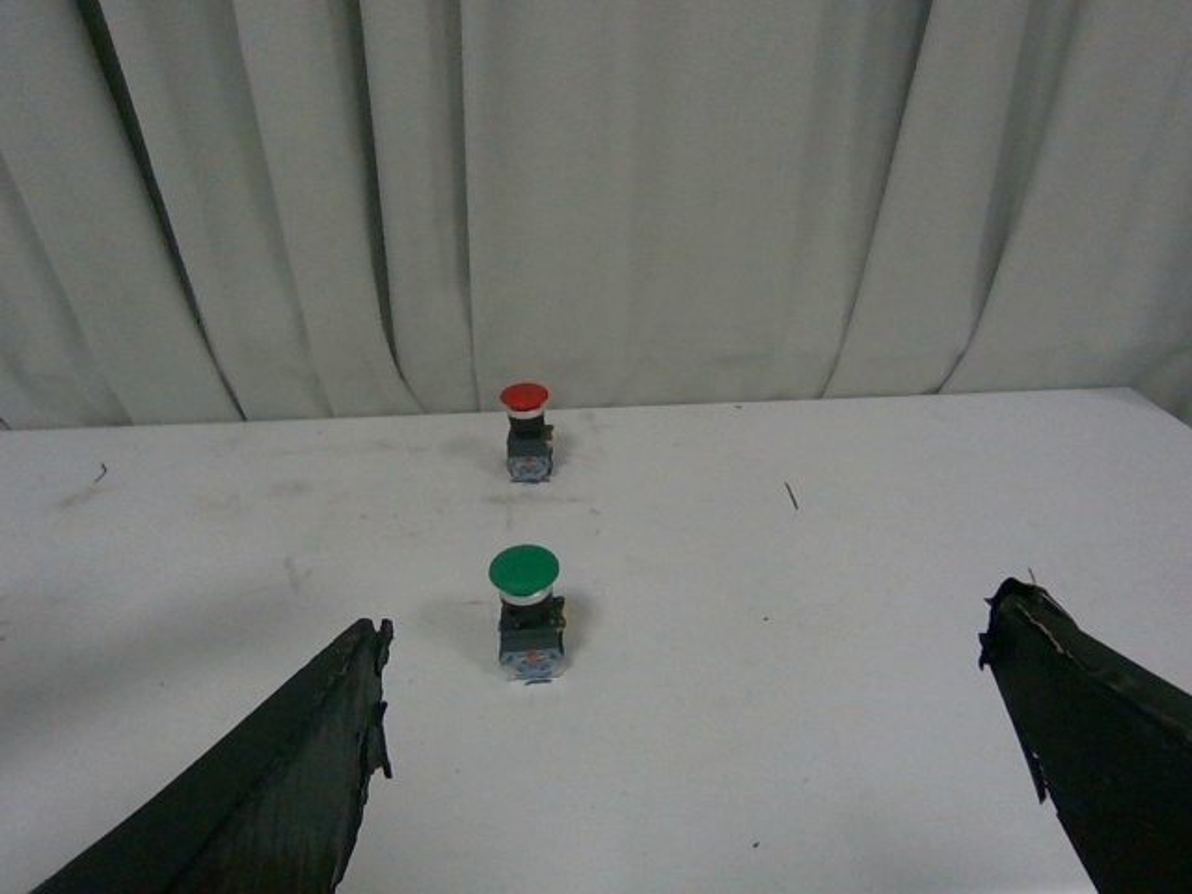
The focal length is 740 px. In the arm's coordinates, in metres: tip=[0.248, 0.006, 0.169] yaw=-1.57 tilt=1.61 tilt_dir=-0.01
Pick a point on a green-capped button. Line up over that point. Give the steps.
Green-capped button: pixel (526, 609)
Going straight down, the gripper lands: below the image
Offset right in the image: about -0.051 m
Offset up in the image: about 0.236 m
Image right, in the arm's axes = (cos(yaw), sin(yaw)) = (cos(-1.57), sin(-1.57)) = (0.001, -1.000)
Image up, in the arm's axes = (-sin(yaw), cos(yaw)) = (1.000, 0.001)
Move = offset right * image right + offset up * image up = -0.051 * (0.001, -1.000) + 0.236 * (1.000, 0.001) = (0.236, 0.051) m
New position = tip + move = (0.248, 0.006) + (0.236, 0.051) = (0.484, 0.057) m
Length of the move = sqrt(0.236^2 + 0.051^2) = 0.241 m
Lined up before the move (within 0.02 m)? 0.241 >= 0.02, so no
